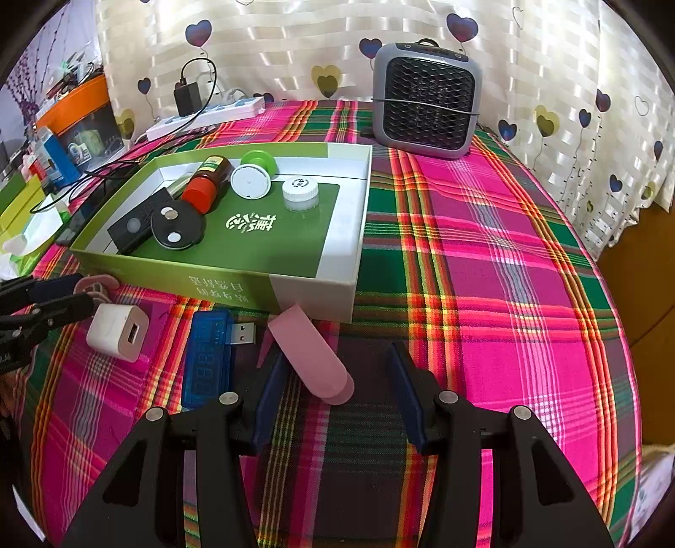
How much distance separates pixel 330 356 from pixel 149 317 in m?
0.12

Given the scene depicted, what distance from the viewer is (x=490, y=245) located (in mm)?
171

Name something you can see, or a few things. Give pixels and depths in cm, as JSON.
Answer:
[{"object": "pink case", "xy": [312, 354], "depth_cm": 10.2}]

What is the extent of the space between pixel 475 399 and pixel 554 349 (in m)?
0.07

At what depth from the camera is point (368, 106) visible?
0.40 m

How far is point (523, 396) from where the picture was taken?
0.343 feet

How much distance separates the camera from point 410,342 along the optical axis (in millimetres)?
128

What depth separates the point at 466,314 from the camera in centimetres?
13.7

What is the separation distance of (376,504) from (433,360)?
77 millimetres

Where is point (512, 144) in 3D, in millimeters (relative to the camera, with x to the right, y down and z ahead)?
(377, -294, 399)

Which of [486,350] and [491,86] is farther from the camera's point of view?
[491,86]

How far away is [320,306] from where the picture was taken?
0.410 ft

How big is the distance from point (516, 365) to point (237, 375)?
0.498 feet

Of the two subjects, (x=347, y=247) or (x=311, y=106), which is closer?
(x=347, y=247)

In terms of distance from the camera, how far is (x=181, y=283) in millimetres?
129

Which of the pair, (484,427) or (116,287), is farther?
(116,287)

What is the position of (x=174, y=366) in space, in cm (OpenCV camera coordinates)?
(-9.0, 4.7, 11.9)

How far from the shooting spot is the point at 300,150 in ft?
0.66
